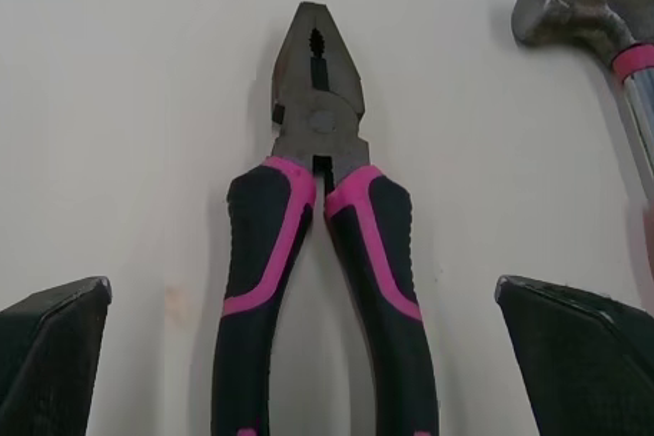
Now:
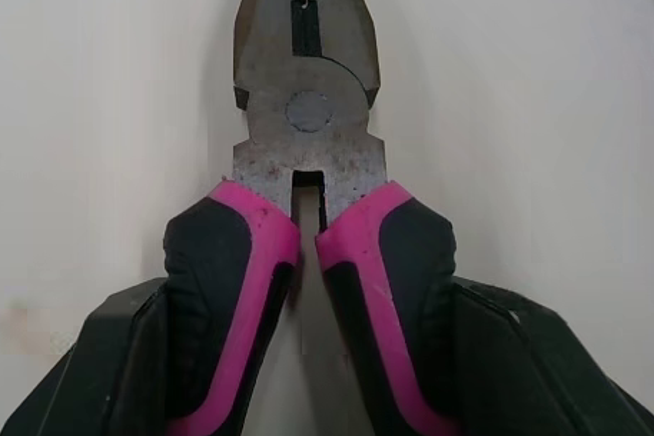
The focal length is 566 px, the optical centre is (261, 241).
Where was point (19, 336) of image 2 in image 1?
[169, 309]
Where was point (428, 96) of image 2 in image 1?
[460, 189]
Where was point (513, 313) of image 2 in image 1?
on the gripper
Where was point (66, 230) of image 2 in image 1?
[208, 242]
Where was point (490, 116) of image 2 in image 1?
[501, 209]
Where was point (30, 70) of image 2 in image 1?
[191, 133]
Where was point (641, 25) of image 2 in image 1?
[605, 163]
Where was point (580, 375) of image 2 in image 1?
on the gripper
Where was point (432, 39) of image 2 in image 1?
[465, 152]
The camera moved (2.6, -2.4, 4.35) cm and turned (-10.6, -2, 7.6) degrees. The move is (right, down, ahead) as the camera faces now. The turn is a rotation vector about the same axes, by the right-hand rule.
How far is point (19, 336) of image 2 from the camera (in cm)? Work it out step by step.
Match in image 1: (169, 309)
Lens distortion: small
With the camera's turn undone = (169, 309) rotated by (10.6, 2, -7.6) degrees = (192, 214)
Disparity in x = 192 - 19 = 173 px
Pixels from centre = 192 - 261 = -69 px
Depth = (focal length · move right - pixels from centre · move ahead) / disparity = (566 · 2.6 - (-69) · 4.35) / 173 = (1471.6 - (-300.15)) / 173 = 1771.75 / 173 = 10.2 cm
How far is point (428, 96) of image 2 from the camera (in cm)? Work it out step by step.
Match in image 1: (460, 189)
Lens distortion: small
With the camera's turn undone = (460, 189) rotated by (10.6, 2, -7.6) degrees = (475, 50)
Disparity in x = 475 - 428 = 47 px
Pixels from centre = 475 - 261 = 214 px
Depth = (focal length · move right - pixels from centre · move ahead) / disparity = (566 · 2.6 - 214 · 4.35) / 47 = (1471.6 - 930.9) / 47 = 540.7 / 47 = 11.5 cm
